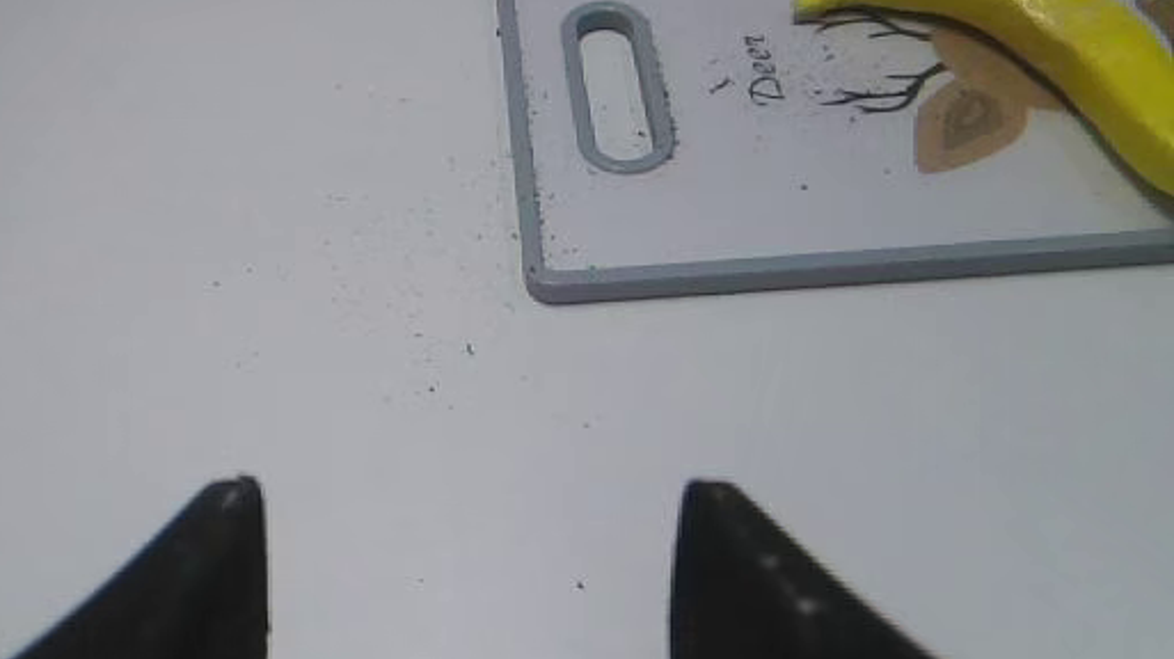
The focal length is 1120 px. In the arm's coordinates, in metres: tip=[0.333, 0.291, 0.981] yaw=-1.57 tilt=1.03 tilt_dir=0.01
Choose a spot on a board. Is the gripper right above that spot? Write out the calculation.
Board: at (625, 241)
Spot straight below the gripper: below the picture
Gap right in the picture ≈ 0.060 m
Gap up in the picture ≈ 0.226 m
Picture right, in the arm's axes = (cos(yaw), sin(yaw)) = (cos(-1.57), sin(-1.57)) = (0.001, -1.000)
Picture up, in the arm's axes = (-sin(yaw), cos(yaw)) = (1.000, 0.001)
Move = gap right × picture right + gap up × picture up = 0.060 × (0.001, -1.000) + 0.226 × (1.000, 0.001) = (0.226, -0.060) m
Target = tip + move = (0.333, 0.291) + (0.226, -0.060) = (0.559, 0.231) m
Length of the move = √(0.226² + (-0.060)²) = 0.234 m
Lined up (within 0.02 m)? 0.234 ≥ 0.02, so no
